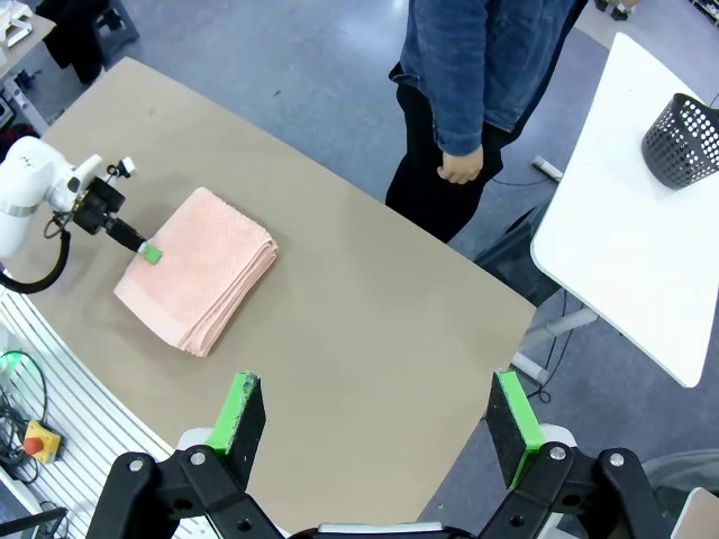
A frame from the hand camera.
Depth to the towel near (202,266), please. 65.2 cm or so.
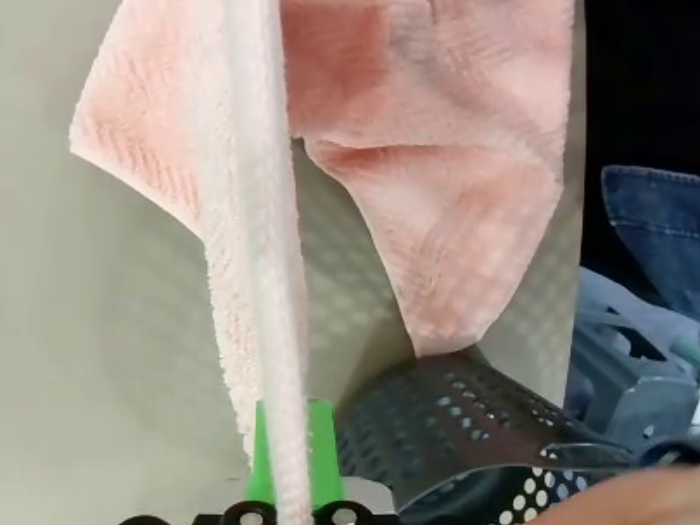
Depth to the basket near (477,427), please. 38.3 cm or so.
